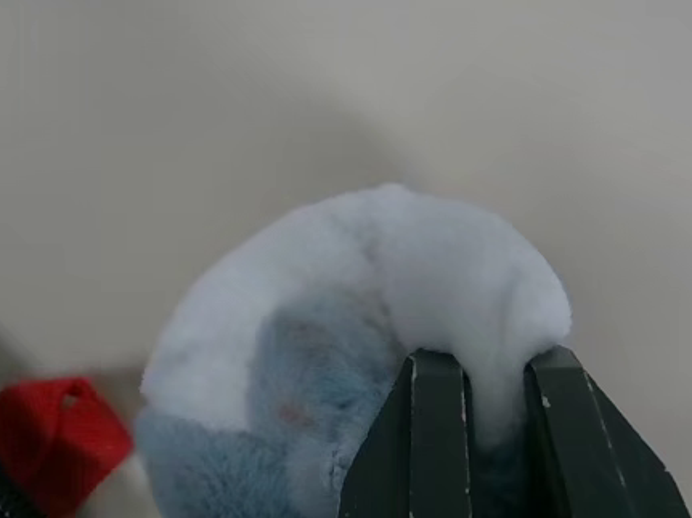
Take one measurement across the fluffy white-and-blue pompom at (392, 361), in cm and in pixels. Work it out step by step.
Physical size ≈ 6.4 cm
Edges: (161, 513), (547, 261)
Apparent size = √((547 − 161)² + (513 − 261)²) = 461 px
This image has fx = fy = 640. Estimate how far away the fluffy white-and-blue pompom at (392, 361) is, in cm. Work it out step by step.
Depth = focal length × physical size / apparent size = 640 × 6.4 / 461 = 8.9 cm
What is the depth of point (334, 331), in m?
0.091
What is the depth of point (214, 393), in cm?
8.9
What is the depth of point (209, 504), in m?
0.085
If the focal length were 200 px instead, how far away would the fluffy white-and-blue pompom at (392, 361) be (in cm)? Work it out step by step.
Depth = focal length × physical size / apparent size = 200 × 6.4 / 461 = 2.8 cm
